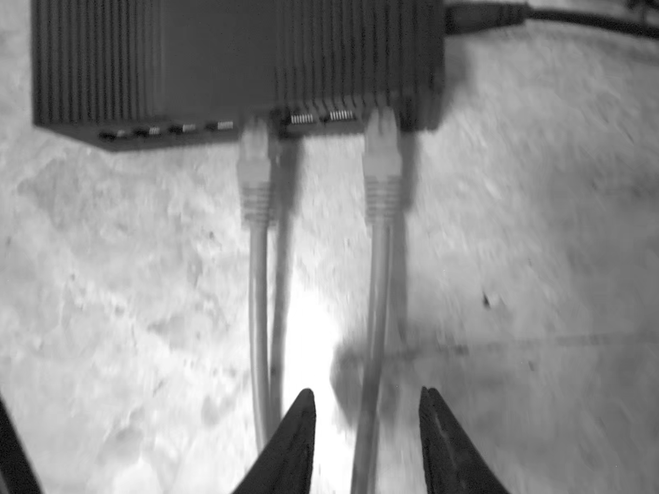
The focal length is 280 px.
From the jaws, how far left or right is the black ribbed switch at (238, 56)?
left by 3.9 centimetres
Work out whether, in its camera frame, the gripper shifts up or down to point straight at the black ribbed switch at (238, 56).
up
